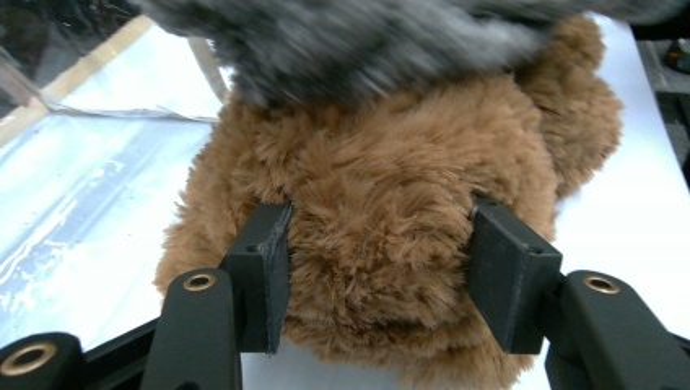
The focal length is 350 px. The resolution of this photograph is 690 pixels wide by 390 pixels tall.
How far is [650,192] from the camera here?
203mm

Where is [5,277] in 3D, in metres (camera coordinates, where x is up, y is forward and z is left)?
(-0.051, 0.217, 0.210)

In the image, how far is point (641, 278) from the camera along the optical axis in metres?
0.173

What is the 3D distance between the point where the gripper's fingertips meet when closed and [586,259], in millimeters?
137

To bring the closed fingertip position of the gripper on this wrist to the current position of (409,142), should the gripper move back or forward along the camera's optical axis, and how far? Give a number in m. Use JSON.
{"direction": "back", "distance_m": 0.024}

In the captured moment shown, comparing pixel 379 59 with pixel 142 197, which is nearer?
pixel 379 59

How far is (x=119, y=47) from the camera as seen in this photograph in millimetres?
393

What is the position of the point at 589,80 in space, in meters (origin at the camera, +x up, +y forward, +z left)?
(0.048, 0.145, -0.101)

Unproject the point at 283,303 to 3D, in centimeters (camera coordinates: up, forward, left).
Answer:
(-2.6, 8.5, 1.5)

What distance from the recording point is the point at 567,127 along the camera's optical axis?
0.482 ft

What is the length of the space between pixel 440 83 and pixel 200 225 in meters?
0.085

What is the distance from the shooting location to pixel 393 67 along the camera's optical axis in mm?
93

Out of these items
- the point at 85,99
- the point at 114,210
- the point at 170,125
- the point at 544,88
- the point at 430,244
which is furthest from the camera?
the point at 85,99

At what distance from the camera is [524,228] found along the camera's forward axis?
0.078m

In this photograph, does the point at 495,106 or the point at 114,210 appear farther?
the point at 114,210

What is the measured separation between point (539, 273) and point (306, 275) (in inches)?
2.08

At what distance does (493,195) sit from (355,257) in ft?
0.129

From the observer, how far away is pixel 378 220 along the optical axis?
0.284 feet

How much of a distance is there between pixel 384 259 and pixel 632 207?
190 millimetres

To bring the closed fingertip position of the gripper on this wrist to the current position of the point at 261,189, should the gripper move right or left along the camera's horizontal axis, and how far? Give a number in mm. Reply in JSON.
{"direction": "left", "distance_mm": 32}

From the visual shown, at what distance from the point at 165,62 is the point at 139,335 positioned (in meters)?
0.369

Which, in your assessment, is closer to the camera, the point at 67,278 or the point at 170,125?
the point at 67,278

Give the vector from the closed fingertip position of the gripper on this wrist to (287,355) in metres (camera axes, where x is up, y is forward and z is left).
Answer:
(-0.069, 0.056, 0.037)

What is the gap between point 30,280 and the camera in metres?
0.213

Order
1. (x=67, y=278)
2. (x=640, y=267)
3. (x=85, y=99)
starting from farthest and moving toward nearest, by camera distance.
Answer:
(x=85, y=99), (x=67, y=278), (x=640, y=267)

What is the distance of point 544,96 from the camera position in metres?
0.139

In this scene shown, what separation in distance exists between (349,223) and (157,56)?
1.240 ft
